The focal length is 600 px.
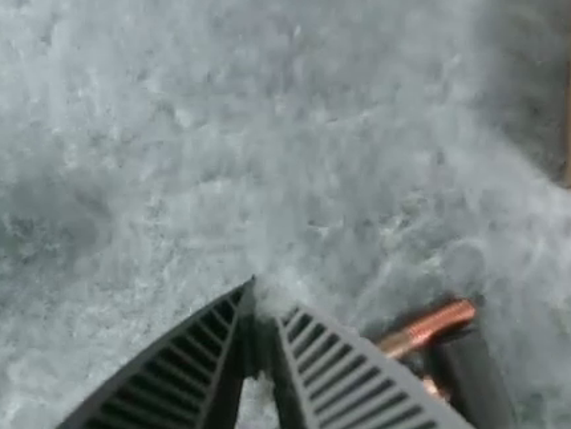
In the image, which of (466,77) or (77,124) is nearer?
(77,124)

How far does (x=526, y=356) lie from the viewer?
211 millimetres

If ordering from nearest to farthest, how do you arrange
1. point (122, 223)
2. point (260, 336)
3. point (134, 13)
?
1. point (260, 336)
2. point (122, 223)
3. point (134, 13)

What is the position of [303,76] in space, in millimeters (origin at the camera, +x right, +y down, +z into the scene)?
(7, -54, 231)

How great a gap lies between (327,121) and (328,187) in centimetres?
2.7

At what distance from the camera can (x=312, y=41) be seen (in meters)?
0.236

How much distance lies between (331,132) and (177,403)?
0.149 metres

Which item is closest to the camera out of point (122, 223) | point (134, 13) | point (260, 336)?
point (260, 336)

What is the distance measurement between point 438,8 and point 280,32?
6.7cm

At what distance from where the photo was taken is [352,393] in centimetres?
9.3

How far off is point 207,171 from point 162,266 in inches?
1.48

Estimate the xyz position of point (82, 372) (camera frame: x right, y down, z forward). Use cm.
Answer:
(-6.6, 5.1, 19.6)

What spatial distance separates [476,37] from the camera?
0.799ft

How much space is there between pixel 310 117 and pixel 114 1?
8.8cm

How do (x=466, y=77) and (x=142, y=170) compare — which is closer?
(x=142, y=170)

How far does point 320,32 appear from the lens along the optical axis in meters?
0.237

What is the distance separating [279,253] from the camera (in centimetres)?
21.3

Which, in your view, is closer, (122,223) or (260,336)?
(260,336)

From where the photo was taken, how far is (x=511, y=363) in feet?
0.690

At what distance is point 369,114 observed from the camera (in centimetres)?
23.0

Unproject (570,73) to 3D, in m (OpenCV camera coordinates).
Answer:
(0.117, -0.058, 0.243)

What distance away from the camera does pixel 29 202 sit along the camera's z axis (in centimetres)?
20.9

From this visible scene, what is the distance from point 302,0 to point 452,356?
0.485ft
